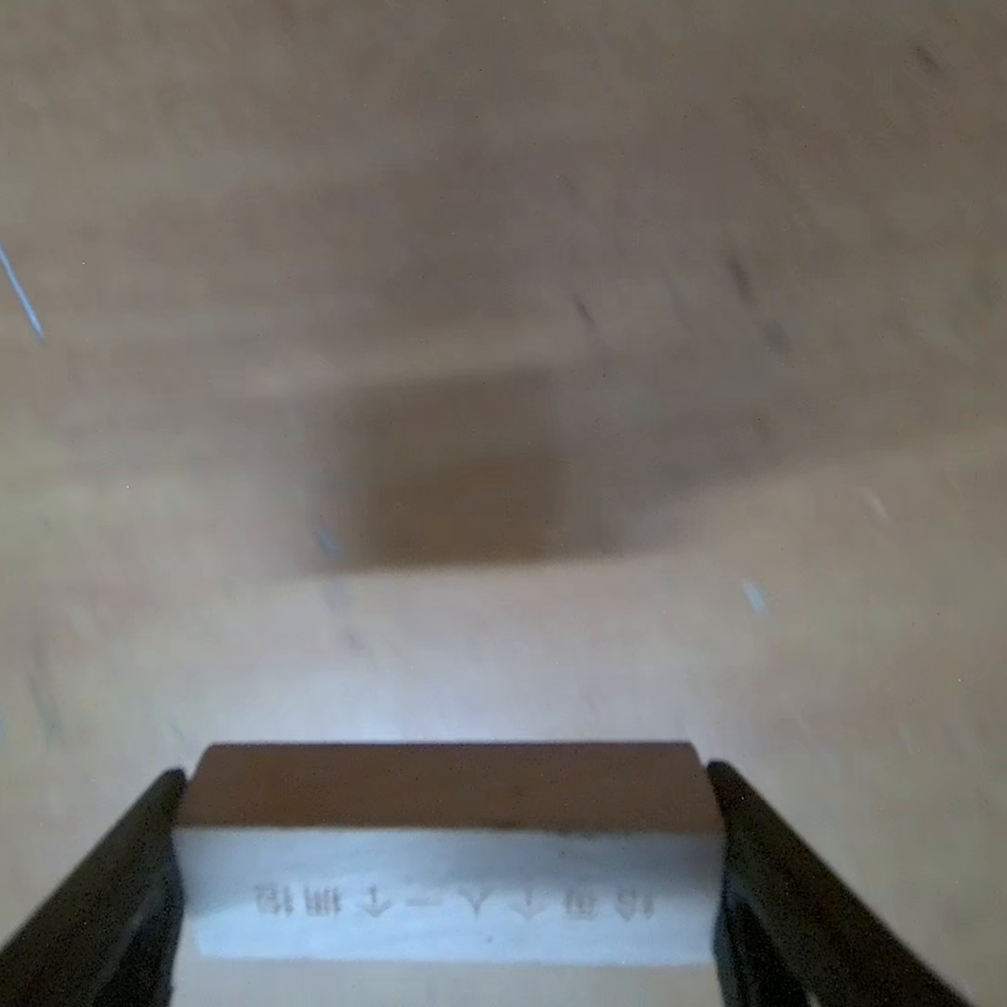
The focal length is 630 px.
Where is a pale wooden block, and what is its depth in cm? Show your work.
Position in the image: (501, 854)
Edges: (177, 854), (721, 854)
Size in the image = 721 − 177 = 544 px
Physical size ≈ 6.7 cm
Depth = focal length × physical size / size in the image = 630 × 6.7 / 544 = 7.8 cm
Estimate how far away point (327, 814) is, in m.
0.08
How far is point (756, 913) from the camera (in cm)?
7.6
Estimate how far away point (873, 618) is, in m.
0.13
